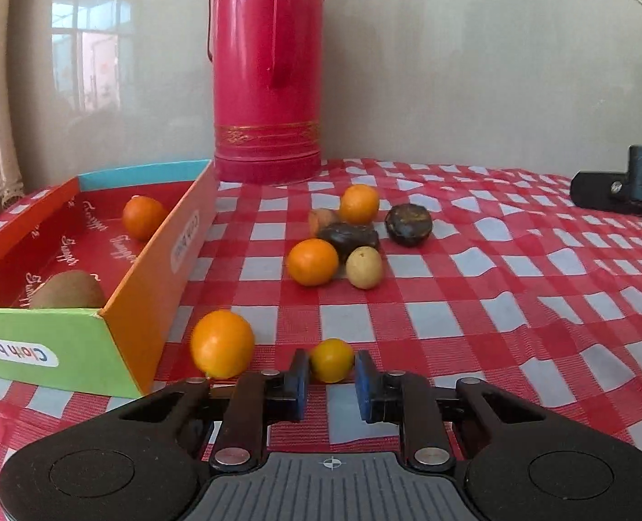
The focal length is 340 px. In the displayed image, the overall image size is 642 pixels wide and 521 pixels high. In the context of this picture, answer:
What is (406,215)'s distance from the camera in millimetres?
284

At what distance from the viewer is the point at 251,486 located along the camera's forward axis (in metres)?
0.05

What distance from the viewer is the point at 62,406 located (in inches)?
5.07

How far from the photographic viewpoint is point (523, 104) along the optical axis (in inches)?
20.03

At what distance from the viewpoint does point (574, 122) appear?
0.52m

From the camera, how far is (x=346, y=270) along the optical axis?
22.6 centimetres

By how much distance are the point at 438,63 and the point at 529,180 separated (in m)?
0.26

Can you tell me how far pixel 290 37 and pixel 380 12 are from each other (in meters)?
0.24

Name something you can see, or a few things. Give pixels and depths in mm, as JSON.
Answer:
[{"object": "tall red thermos", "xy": [267, 72], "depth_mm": 343}, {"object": "kiwi", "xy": [68, 290], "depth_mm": 152}, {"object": "small yellow-orange fruit", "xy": [331, 359], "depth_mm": 140}, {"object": "pale yellow fruit", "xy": [365, 267], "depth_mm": 218}, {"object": "coloured cardboard box", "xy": [151, 290], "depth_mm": 161}, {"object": "bigger orange", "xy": [222, 343], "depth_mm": 152}]

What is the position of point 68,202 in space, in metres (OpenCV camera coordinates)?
(-0.268, -0.065, 0.283)

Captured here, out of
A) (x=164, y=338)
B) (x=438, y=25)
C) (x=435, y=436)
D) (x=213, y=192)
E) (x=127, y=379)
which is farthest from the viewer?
(x=438, y=25)

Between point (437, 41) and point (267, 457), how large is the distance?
23.92 inches

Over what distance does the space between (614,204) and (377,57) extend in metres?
0.48

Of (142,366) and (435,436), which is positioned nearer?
(435,436)

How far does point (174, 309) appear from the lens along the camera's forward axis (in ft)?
0.65

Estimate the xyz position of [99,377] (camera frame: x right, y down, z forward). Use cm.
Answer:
(-10.6, 5.4, 13.0)

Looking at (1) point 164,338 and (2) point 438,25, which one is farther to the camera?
(2) point 438,25

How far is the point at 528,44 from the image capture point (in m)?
0.45
